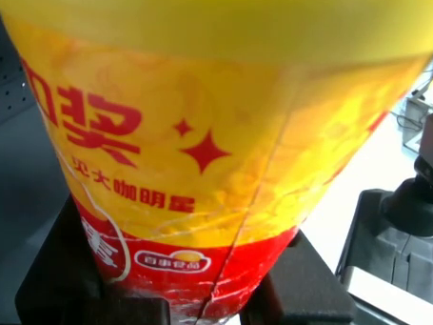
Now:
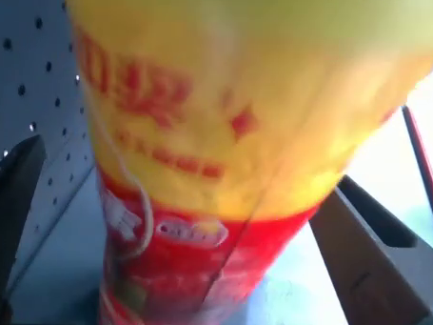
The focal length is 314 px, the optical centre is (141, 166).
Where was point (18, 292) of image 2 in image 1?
[5, 126]
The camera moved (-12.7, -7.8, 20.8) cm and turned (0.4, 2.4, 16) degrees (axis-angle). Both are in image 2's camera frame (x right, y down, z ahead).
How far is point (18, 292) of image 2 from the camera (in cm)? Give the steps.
In image 1: (5, 126)
Lens distortion: small
Corrected for the turn = (5, 126) rotated by (-0.4, -2.4, -16) degrees = (-16, 169)
Parallax in y = 169 - 292 = -123 px
Pixels from centre = 169 - 166 = 3 px
Depth = (focal length * move down - pixels from centre * move ahead) / parallax = (314 * (-7.8) - 3 * 20.8) / (-123) = (-2449.2 - 62.4) / (-123) = -2511.6 / (-123) = 20.4 cm
